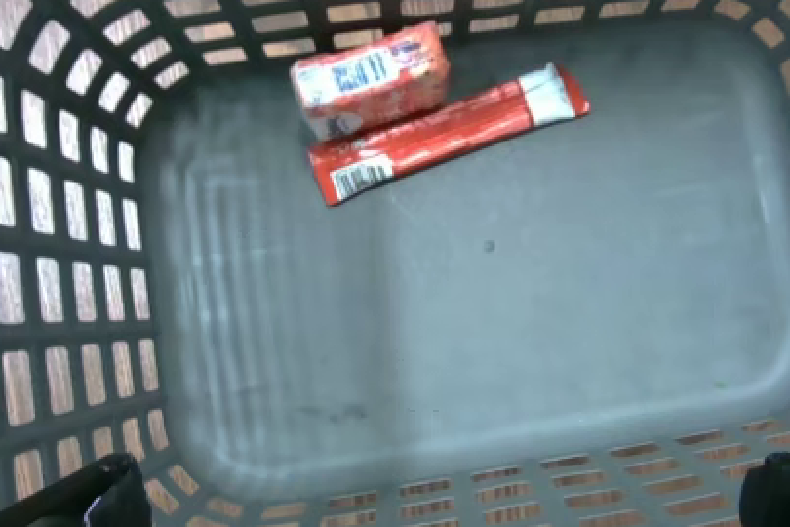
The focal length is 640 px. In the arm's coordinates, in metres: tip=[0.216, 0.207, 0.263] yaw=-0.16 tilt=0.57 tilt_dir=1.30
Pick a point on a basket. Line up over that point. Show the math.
Basket: pixel (447, 387)
Spot straight below the gripper: (418, 378)
Error right in the image: about 0.015 m
Error up in the image: about -0.005 m
Image right, in the arm's axes = (cos(yaw), sin(yaw)) = (cos(-0.16), sin(-0.16)) = (0.987, -0.159)
Image up, in the arm's axes = (-sin(yaw), cos(yaw)) = (0.159, 0.987)
Move = error right * image right + error up * image up = 0.015 * (0.987, -0.159) + (-0.005) * (0.159, 0.987) = (0.014, -0.007) m
Target = tip + move = (0.216, 0.207) + (0.014, -0.007) = (0.230, 0.200) m
Length of the move = sqrt(0.014^2 + (-0.007)^2) = 0.016 m
Already lined up (within 0.02 m)? 0.016 < 0.02, so yes
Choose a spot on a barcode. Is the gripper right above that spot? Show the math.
Barcode: pixel (361, 174)
Spot straight below the gripper: (418, 378)
Error right in the image: about -0.034 m
Error up in the image: about 0.108 m
Image right, in the arm's axes = (cos(yaw), sin(yaw)) = (cos(-0.16), sin(-0.16)) = (0.987, -0.159)
Image up, in the arm's axes = (-sin(yaw), cos(yaw)) = (0.159, 0.987)
Move = error right * image right + error up * image up = -0.034 * (0.987, -0.159) + 0.108 * (0.159, 0.987) = (-0.016, 0.112) m
Target = tip + move = (0.216, 0.207) + (-0.016, 0.112) = (0.200, 0.319) m
Length of the move = sqrt((-0.016)^2 + 0.112^2) = 0.113 m
Lined up (within 0.02 m)? 0.113 >= 0.02, so no
